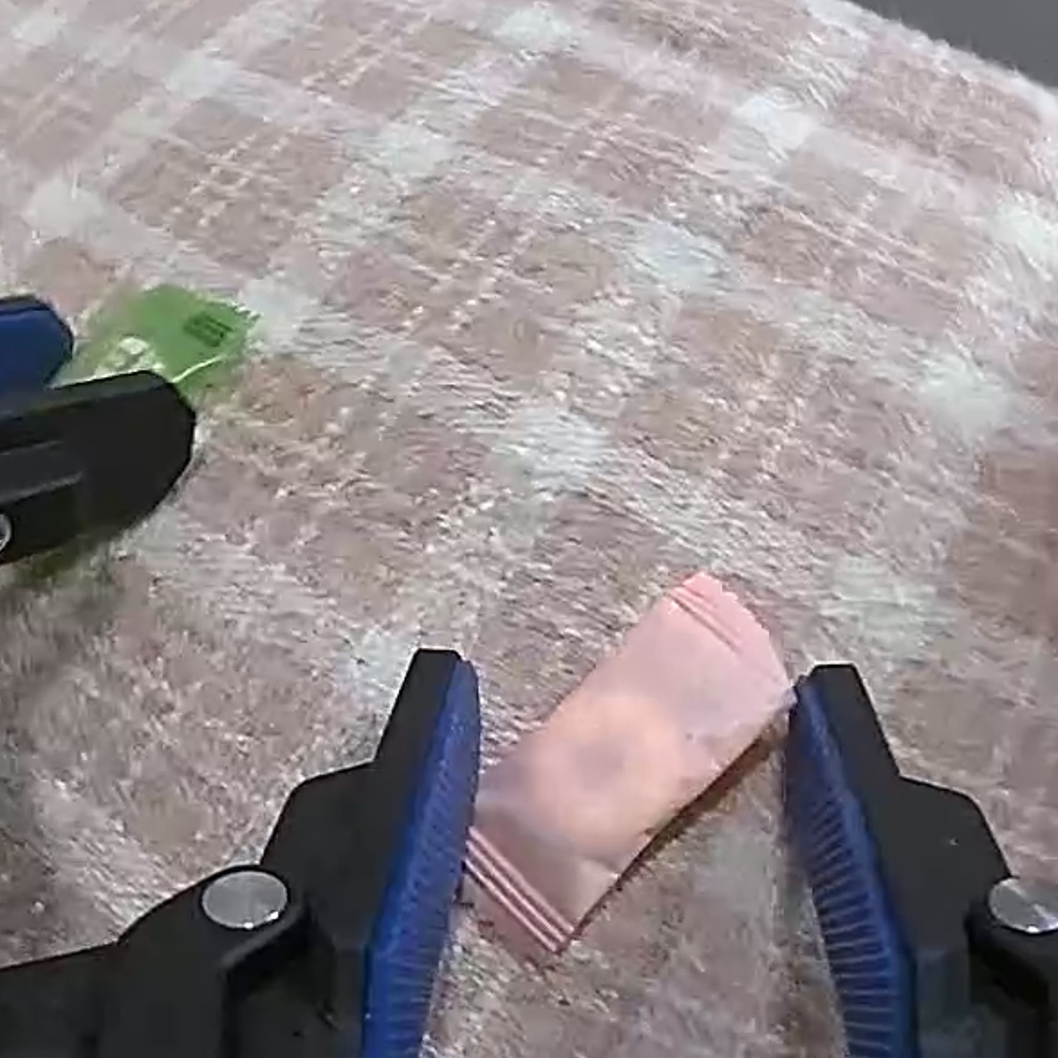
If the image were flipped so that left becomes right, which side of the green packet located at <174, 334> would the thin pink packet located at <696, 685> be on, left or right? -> Left.
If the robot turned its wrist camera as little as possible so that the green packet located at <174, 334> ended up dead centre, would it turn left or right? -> Left.
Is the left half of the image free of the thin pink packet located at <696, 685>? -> Yes.
